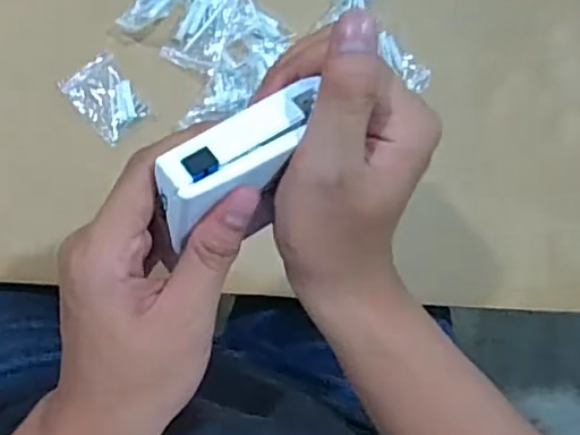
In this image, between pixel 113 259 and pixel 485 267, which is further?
pixel 485 267

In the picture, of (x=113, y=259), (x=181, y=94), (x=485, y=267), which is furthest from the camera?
(x=485, y=267)

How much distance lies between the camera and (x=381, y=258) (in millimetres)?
296

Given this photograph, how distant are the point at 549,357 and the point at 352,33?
1.242m

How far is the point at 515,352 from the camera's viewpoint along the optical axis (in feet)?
4.381

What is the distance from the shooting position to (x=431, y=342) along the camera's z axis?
33.1 cm

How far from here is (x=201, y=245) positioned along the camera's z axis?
0.273 metres

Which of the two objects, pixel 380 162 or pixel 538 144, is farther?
pixel 538 144

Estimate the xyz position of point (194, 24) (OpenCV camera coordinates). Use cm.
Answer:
(-7.4, -14.9, 49.8)

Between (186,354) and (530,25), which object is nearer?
(186,354)

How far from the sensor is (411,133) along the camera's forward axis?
0.920 ft

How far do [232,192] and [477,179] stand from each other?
34.5 centimetres

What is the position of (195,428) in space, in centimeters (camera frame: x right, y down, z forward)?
(-4.7, 10.4, 32.5)

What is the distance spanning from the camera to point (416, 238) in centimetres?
58.0

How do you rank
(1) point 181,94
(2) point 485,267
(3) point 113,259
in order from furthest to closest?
(2) point 485,267 > (1) point 181,94 > (3) point 113,259

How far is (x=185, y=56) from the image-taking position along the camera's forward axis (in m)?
0.496

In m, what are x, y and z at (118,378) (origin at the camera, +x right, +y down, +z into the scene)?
(-0.073, 0.069, 0.275)

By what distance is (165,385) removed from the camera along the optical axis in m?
0.285

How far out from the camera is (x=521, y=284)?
545mm

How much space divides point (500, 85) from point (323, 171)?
0.353m

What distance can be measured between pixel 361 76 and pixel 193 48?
10.80 inches

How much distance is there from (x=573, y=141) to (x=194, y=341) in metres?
0.418

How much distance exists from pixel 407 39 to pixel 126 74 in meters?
0.236
